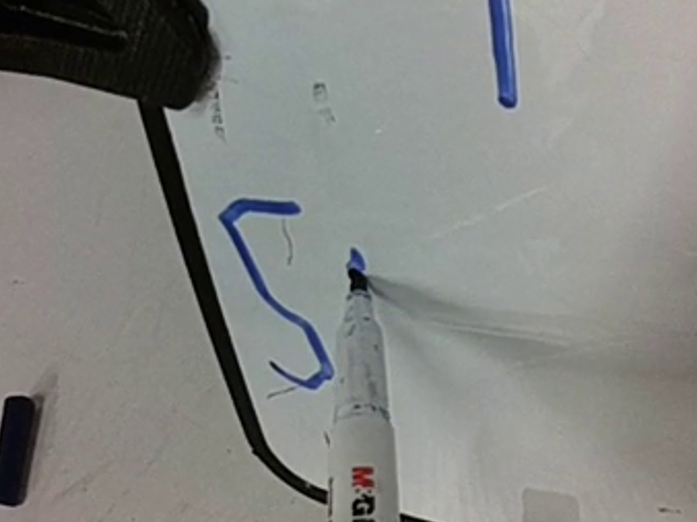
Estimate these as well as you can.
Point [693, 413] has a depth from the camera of 11.5 centimetres.
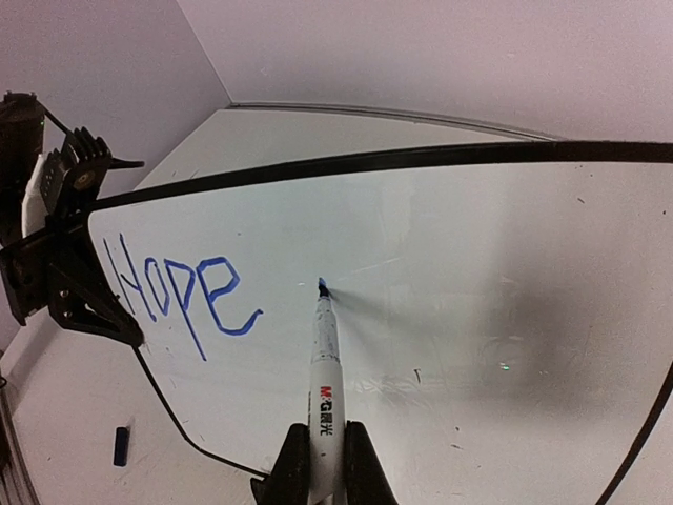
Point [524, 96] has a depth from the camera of 39.0 centimetres.
